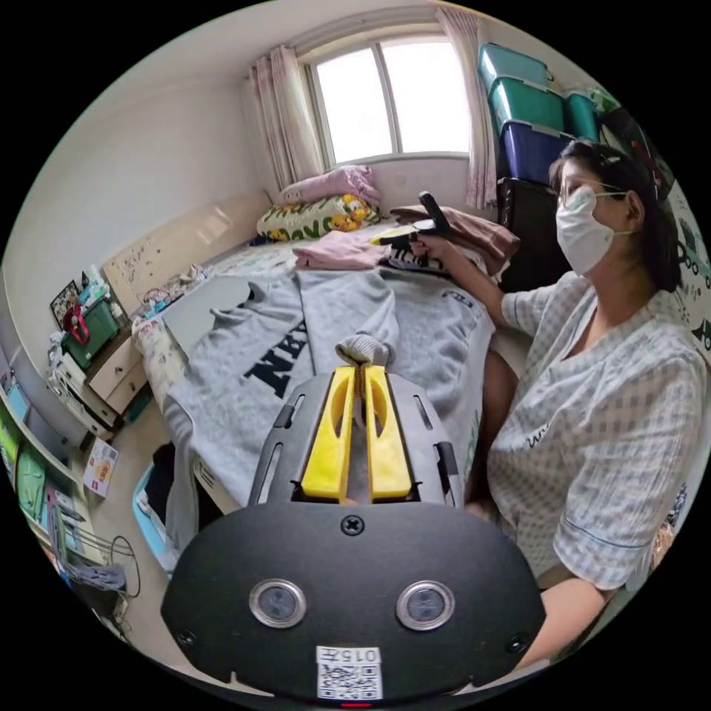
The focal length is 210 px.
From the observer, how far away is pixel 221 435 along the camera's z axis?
0.369m

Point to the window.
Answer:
(392, 100)

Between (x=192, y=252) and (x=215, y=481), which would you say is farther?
(x=192, y=252)

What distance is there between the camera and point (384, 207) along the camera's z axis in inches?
77.43

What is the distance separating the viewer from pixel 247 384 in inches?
18.23

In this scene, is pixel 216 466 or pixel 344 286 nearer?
pixel 216 466

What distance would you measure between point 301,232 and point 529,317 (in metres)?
2.009

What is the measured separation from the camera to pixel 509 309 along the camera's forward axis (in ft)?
1.776

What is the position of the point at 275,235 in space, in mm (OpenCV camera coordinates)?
(-893, -1367, 1908)

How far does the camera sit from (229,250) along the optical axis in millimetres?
2159

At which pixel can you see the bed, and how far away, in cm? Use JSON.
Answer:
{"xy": [222, 266], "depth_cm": 169.2}

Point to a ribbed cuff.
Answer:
(361,346)

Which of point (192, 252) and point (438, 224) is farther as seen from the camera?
point (192, 252)

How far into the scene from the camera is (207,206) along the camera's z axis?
1732mm

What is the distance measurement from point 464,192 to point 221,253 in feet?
9.392

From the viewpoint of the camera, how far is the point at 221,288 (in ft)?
3.715

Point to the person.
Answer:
(592, 386)

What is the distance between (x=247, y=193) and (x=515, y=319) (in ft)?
11.080

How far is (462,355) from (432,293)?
28.1 cm

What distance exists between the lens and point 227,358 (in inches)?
21.96

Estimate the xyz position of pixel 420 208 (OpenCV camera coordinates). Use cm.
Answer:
(26.0, -63.4, 69.7)
